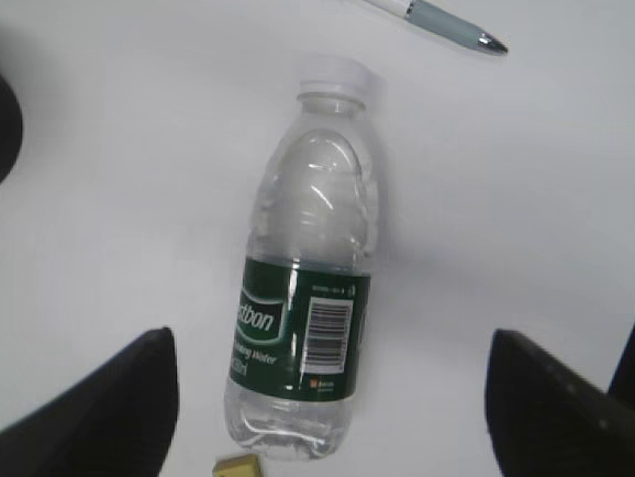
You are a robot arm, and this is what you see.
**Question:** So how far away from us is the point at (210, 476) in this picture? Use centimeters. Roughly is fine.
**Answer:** About 28cm.

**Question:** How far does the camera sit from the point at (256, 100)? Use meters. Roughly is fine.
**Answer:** About 0.28m.

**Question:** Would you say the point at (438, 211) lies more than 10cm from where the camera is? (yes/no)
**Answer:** Yes.

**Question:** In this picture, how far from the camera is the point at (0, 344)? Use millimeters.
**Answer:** About 284mm.

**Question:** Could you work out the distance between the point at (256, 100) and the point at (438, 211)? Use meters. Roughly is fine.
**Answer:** About 0.11m.

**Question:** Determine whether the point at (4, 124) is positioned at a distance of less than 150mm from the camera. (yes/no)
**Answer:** No.

